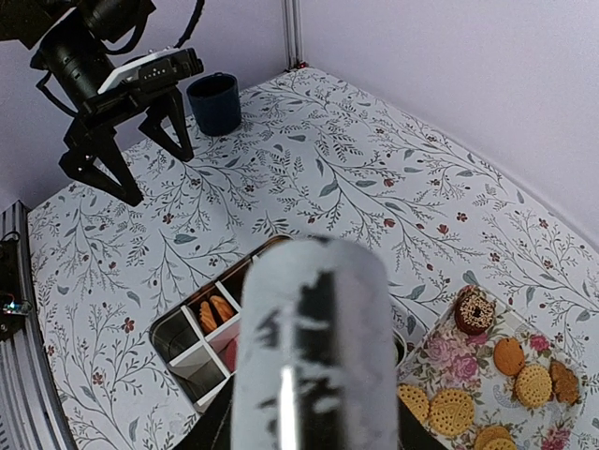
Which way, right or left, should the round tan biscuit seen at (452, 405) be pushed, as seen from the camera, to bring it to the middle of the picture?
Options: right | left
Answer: left
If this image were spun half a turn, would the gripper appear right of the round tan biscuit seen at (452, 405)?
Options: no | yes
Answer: yes
